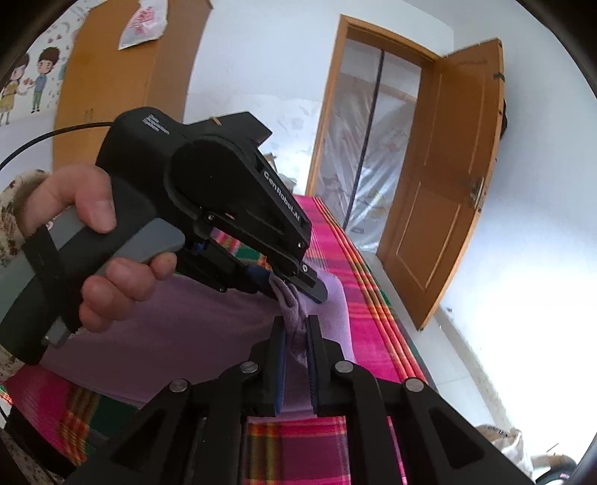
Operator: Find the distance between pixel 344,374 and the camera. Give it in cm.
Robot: Pixel 344,374 sits about 7.5 cm away.
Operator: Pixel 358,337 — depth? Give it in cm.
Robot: 23.6 cm or so.
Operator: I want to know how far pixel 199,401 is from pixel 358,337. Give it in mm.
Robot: Looks like 203 mm.
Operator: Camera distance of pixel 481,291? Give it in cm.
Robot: It's roughly 103.5 cm from the lens.
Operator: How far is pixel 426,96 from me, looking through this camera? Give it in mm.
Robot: Somewhere near 1255 mm.
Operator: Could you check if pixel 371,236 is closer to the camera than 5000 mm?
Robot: yep
